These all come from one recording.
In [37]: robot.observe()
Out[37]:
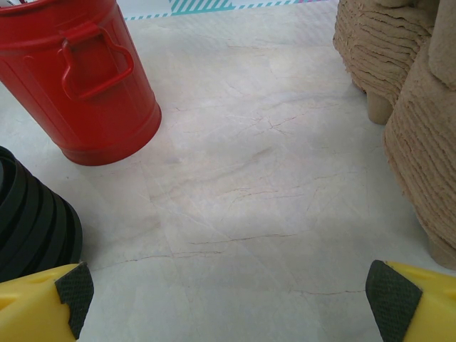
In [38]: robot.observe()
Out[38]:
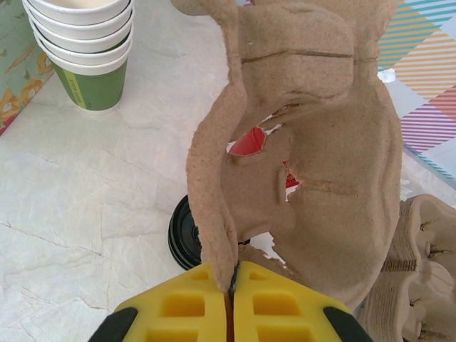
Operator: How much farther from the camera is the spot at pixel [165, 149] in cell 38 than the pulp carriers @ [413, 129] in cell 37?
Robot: 26 cm
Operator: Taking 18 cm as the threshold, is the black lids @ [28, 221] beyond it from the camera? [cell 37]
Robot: no
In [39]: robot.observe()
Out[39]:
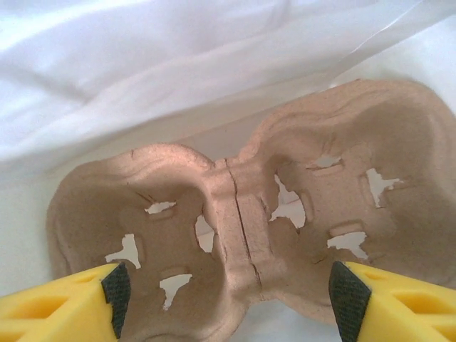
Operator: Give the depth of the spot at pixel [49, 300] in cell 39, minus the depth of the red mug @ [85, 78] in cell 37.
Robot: -10 cm
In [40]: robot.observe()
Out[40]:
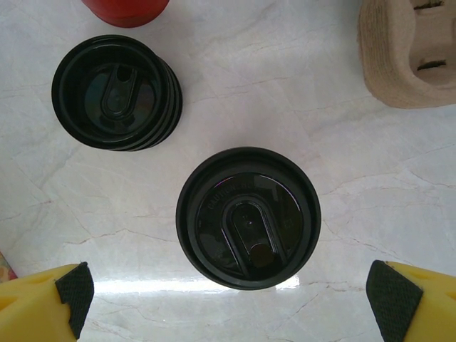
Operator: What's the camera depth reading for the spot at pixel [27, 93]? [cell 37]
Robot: 17 cm
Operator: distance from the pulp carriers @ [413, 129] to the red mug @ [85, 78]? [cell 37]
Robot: 17 cm
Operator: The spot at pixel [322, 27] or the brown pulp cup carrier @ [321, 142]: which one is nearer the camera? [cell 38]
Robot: the spot at pixel [322, 27]
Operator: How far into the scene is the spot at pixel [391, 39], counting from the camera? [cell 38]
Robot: 42 cm
